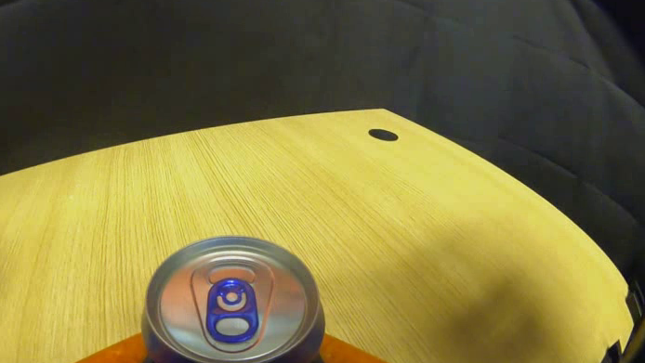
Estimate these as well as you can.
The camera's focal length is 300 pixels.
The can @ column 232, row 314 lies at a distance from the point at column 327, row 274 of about 176 mm.
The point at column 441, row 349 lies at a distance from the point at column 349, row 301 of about 95 mm.
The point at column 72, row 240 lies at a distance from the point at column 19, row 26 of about 364 mm.
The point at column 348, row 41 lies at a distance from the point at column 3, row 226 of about 644 mm.
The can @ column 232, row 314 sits 83 mm from the camera.
